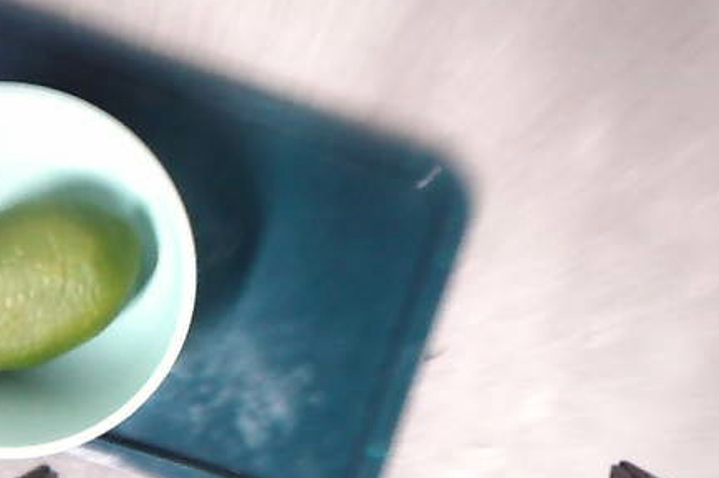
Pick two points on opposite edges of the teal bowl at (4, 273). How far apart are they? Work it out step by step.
True span ≈ 12.2 cm
Endpoints: (4, 83), (4, 457)
Span in pixels = 457 - 83 = 374 px
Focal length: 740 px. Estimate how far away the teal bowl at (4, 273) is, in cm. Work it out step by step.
Depth = focal length · true span / span in pixels = 740 · 12.2 / 374 = 24.1 cm
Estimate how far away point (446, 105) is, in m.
0.306
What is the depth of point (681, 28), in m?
0.309
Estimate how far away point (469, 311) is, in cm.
31.3
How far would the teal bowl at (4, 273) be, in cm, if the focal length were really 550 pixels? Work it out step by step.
Depth = focal length · true span / span in pixels = 550 · 12.2 / 374 = 17.9 cm
